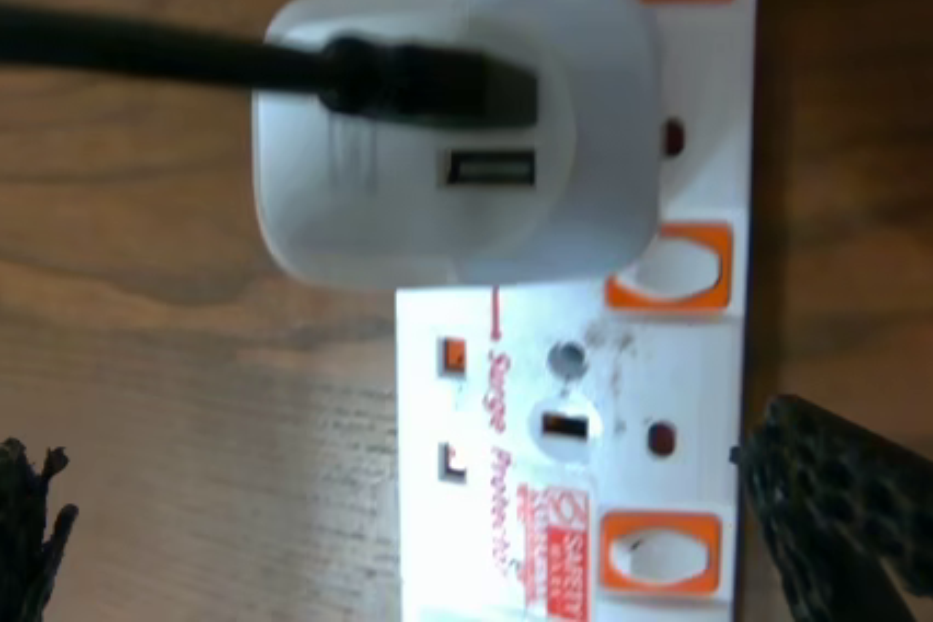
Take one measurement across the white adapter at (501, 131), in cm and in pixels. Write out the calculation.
Actual size ~ 6.4 cm
Edge pixels: (255, 139), (660, 126)
Apparent size = sqrt((660 - 255)**2 + (139 - 126)**2) = 405 px
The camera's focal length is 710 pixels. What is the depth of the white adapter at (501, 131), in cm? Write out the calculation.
Depth = focal length * actual size / apparent size = 710 * 6.4 / 405 = 11.2 cm
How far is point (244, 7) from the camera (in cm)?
18.6
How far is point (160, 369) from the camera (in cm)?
21.3
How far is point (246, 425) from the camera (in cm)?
20.1
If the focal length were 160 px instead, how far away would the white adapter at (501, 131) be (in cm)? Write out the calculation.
Depth = focal length * actual size / apparent size = 160 * 6.4 / 405 = 2.5 cm
